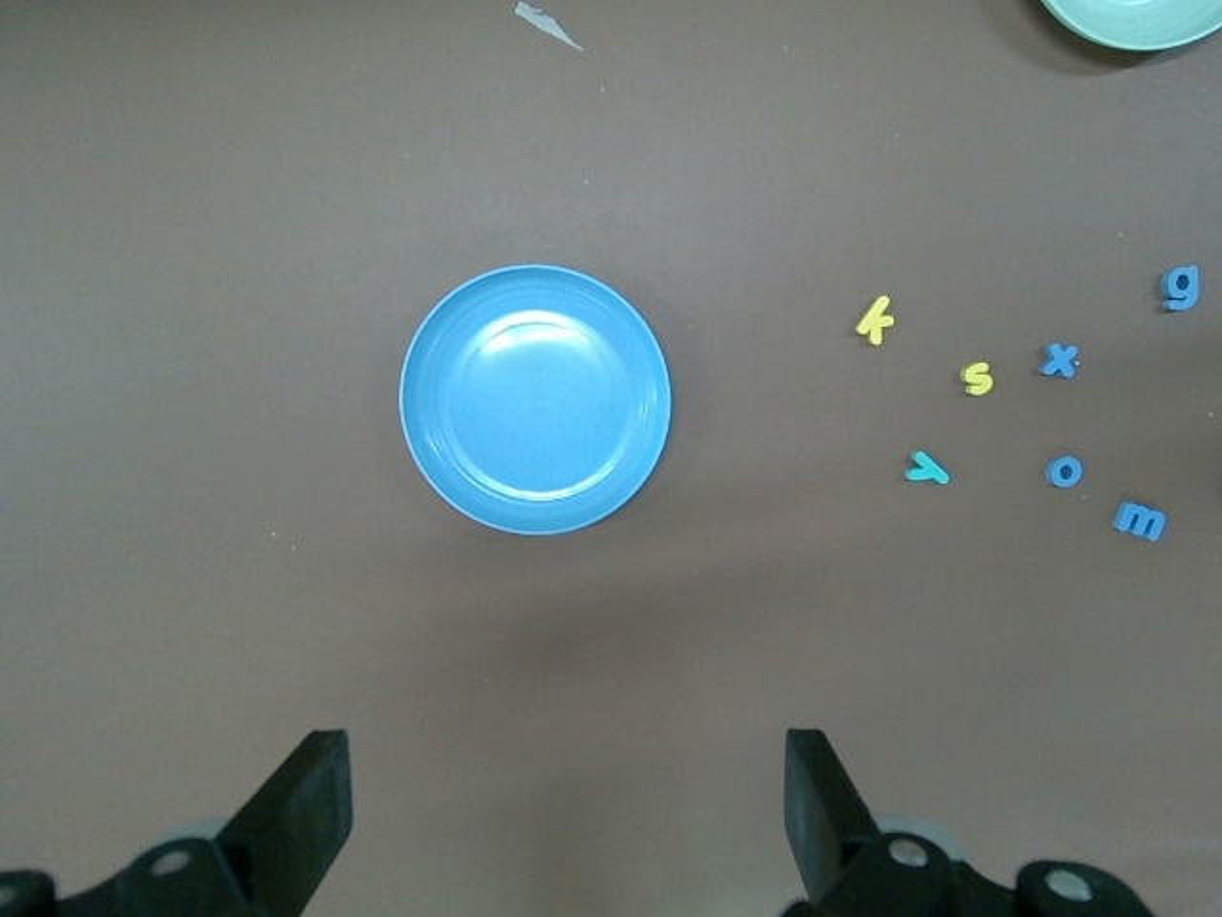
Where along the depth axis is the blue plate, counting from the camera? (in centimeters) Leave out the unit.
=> 56
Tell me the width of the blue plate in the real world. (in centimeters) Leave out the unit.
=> 20
